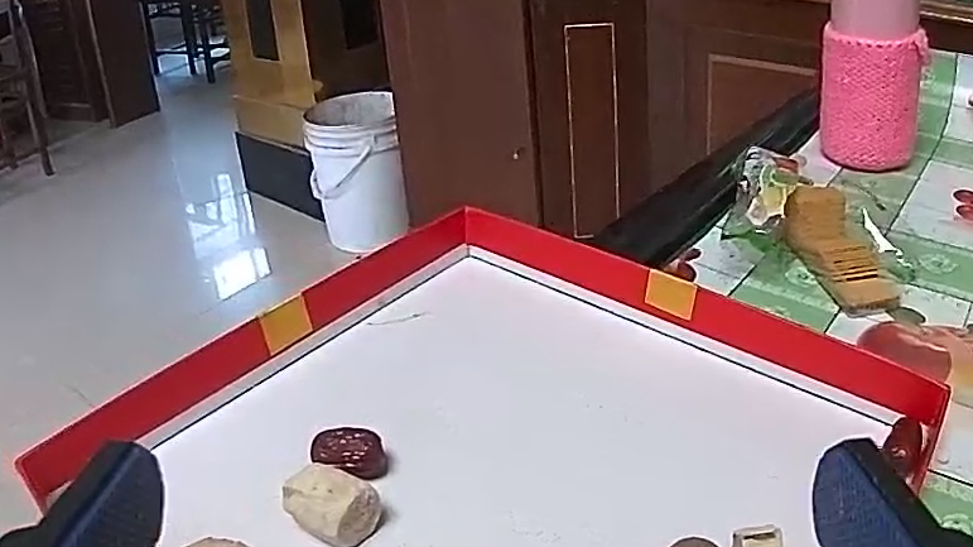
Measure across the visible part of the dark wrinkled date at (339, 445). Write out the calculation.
Physical size ≈ 2.8 cm
Opposite edges: (314, 437), (386, 460)
Size in pixels = √((386 - 314)² + (460 - 437)²) = 76 px
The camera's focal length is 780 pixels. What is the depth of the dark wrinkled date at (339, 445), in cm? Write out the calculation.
Distance = focal length · physical size / size in pixels = 780 · 2.8 / 76 = 28.7 cm
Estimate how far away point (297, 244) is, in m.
2.148
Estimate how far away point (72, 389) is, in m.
1.578
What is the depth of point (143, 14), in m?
3.440
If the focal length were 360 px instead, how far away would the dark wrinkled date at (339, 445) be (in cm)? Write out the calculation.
Distance = focal length · physical size / size in pixels = 360 · 2.8 / 76 = 13.3 cm
